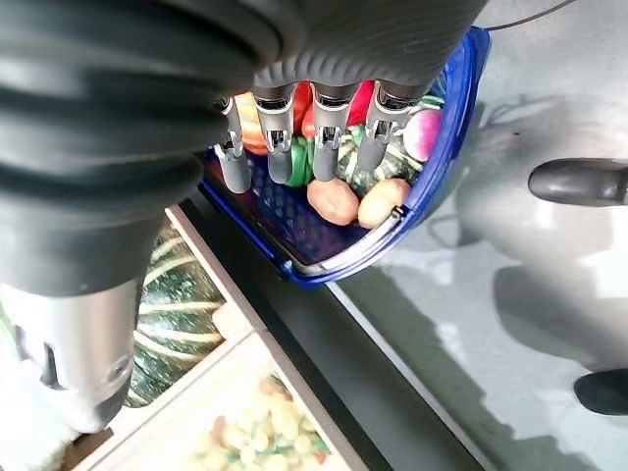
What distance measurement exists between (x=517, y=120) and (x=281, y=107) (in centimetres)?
60.3

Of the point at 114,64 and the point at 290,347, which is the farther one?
the point at 290,347

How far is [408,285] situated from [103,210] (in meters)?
0.731

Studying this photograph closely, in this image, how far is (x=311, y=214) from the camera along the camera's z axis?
0.513 metres

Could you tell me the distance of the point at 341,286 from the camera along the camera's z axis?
0.801 m

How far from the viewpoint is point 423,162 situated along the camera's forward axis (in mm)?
465

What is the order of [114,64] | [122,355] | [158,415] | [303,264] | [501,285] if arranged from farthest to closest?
[501,285] > [303,264] > [158,415] > [122,355] > [114,64]

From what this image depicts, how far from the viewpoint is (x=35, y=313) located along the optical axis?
4.7cm

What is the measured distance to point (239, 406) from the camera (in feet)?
1.377

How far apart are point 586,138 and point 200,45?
69.0 cm

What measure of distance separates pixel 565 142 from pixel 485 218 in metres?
0.169

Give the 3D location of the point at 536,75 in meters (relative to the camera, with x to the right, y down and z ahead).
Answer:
(0.402, -0.301, 0.528)

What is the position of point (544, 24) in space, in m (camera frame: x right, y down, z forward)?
(0.403, -0.376, 0.508)

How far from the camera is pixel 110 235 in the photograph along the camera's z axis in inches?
1.84

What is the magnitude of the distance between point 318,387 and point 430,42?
0.323 meters

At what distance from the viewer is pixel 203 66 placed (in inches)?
1.84

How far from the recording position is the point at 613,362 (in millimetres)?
537

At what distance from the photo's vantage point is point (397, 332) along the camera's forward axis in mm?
749

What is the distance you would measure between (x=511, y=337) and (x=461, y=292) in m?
0.120

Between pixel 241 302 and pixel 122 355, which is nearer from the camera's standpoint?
pixel 122 355

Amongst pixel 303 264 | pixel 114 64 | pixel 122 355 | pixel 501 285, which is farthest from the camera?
pixel 501 285

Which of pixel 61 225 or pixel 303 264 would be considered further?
pixel 303 264

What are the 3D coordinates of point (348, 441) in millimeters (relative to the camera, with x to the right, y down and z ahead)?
(49, 184, 306)
